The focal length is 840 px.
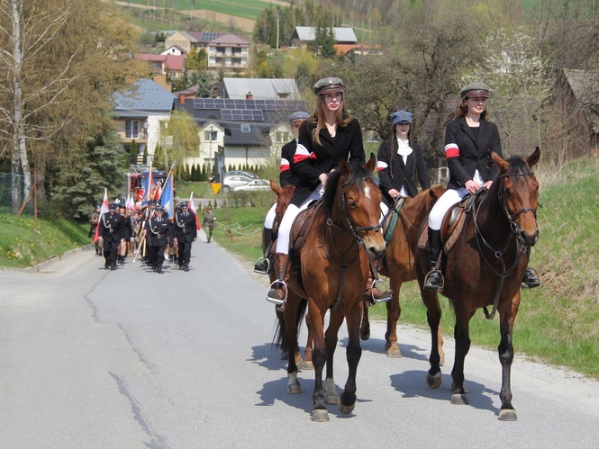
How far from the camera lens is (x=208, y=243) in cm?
4679

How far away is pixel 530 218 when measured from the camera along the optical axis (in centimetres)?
711

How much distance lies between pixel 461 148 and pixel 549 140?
1020 inches

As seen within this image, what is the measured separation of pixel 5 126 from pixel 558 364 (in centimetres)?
3426

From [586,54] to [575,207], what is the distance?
13766 millimetres

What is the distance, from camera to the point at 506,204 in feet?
24.4

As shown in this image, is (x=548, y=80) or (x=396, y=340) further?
(x=548, y=80)

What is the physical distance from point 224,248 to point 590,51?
2063cm

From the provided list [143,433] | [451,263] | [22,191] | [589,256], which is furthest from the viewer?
[22,191]

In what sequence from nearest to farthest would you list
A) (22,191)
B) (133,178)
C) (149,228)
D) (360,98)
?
(149,228) → (22,191) → (360,98) → (133,178)

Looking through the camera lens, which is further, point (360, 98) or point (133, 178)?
point (133, 178)

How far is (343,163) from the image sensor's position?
285 inches

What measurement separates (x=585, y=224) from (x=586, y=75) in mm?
19136

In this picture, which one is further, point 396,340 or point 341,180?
point 396,340

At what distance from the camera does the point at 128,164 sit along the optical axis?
57.9 meters

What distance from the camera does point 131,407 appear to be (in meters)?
7.98

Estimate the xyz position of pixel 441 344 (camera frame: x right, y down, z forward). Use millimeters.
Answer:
(1703, 1433, 10012)

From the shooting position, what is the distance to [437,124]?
155 feet

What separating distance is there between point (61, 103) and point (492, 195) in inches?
1335

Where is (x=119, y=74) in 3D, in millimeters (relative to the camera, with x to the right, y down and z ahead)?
(-10086, -8422, 46978)

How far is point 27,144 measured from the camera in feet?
132

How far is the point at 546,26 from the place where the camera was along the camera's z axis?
152ft

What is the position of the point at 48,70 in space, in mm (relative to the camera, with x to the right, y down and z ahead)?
(-11764, -7211, 39302)
